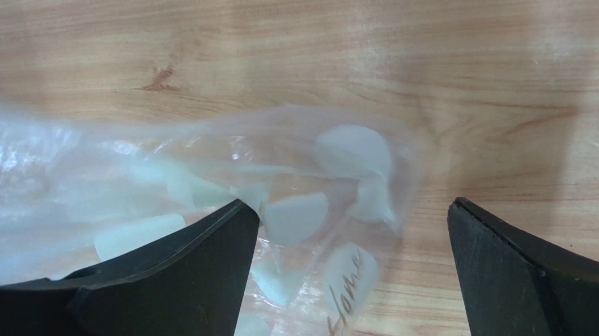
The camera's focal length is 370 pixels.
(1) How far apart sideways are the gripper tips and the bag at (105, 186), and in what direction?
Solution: left 5.9 in
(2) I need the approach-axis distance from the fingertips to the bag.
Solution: 1.9 in
